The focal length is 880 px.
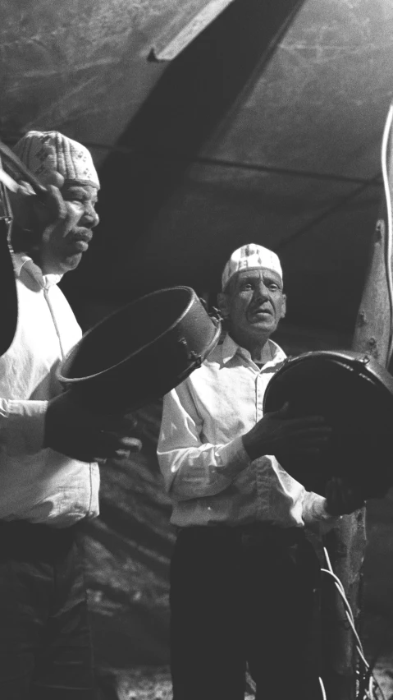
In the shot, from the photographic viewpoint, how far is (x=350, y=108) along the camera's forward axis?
4188mm

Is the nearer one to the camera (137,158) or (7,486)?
(7,486)

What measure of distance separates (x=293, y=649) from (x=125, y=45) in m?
2.54

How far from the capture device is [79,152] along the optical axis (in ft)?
8.38

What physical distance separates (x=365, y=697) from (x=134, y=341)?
6.41 feet

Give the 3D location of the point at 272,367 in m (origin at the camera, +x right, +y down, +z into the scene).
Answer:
(0.27, 0.06, 3.17)

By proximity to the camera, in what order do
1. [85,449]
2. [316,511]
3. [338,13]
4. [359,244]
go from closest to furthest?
1. [85,449]
2. [316,511]
3. [338,13]
4. [359,244]

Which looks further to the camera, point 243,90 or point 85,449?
point 243,90

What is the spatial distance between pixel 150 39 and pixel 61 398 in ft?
7.43

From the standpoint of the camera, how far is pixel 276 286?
3.32m

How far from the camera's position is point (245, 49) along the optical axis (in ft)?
12.8

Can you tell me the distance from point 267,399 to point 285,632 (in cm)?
77

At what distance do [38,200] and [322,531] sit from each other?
4.96ft

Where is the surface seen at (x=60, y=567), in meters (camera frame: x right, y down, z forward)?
(-0.34, 0.55, 2.22)

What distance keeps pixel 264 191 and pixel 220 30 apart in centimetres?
94

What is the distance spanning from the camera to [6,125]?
13.5 ft

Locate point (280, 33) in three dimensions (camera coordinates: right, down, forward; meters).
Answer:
(0.37, -1.39, 3.87)

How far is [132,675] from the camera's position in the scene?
414 centimetres

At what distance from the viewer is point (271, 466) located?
9.58 feet

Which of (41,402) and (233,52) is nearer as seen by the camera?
(41,402)

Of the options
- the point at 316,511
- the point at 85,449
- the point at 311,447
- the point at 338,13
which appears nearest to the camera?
the point at 85,449

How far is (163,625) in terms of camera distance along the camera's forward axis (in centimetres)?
427

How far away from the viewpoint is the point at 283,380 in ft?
7.98
